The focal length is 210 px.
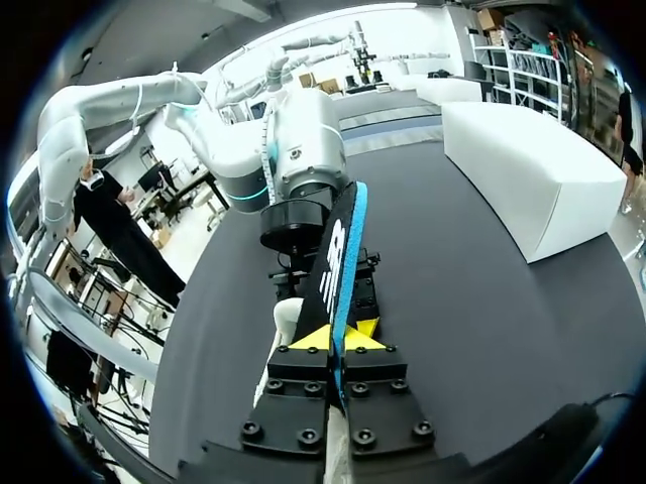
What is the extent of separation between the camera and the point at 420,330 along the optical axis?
0.727 ft

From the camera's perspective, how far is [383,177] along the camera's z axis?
463 mm

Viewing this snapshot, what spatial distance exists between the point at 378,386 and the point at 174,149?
625.8 cm

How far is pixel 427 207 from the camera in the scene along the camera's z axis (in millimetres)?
356

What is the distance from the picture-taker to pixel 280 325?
16.6 cm

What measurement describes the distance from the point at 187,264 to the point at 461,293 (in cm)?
264.3

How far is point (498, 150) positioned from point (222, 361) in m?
0.528

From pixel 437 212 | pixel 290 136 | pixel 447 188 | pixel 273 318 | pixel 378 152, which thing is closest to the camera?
pixel 290 136

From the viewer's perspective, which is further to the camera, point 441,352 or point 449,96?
point 449,96

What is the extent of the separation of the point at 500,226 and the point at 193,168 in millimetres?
5997

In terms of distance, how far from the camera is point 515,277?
0.699ft

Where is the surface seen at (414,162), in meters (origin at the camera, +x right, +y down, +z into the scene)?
(0.190, -0.213, 0.476)

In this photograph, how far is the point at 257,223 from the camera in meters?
0.494

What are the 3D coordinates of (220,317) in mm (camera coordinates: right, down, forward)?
(-209, 123, 321)

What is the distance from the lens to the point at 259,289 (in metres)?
0.338

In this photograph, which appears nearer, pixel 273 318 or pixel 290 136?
pixel 290 136

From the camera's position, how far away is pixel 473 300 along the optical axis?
22.0cm

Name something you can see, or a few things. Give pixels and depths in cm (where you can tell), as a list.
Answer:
- shoebox wall (535,171)
- insole (340,252): 11.2 cm
